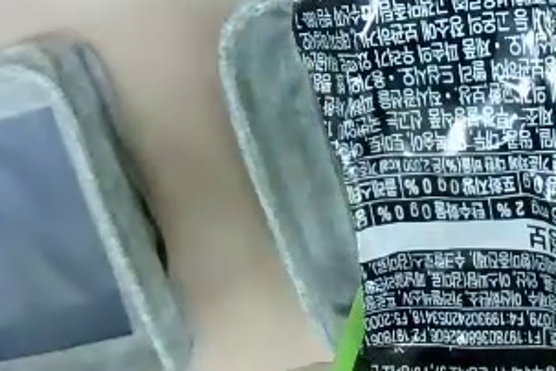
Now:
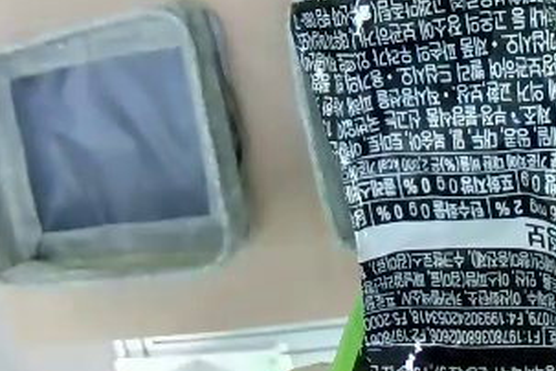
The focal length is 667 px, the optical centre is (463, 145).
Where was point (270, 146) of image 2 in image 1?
[203, 227]
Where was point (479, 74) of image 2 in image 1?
moved
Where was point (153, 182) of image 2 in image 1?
[47, 299]
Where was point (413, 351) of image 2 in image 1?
moved
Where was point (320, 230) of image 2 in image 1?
[289, 327]
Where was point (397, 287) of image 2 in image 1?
on the gripper
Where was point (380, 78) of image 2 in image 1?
moved
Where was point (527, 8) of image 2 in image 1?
moved
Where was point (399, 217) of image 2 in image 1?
moved
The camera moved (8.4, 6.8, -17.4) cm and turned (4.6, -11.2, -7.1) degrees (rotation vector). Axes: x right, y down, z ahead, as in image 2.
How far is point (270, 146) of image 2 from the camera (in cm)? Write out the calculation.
Same point in image 1: (203, 227)
Lens distortion: too large to triangulate
Depth by eye ~ 59.1 cm
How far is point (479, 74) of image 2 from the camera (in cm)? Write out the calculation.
Same point in image 1: it moved, so can't triangulate
Depth by eye ~ 9.7 cm
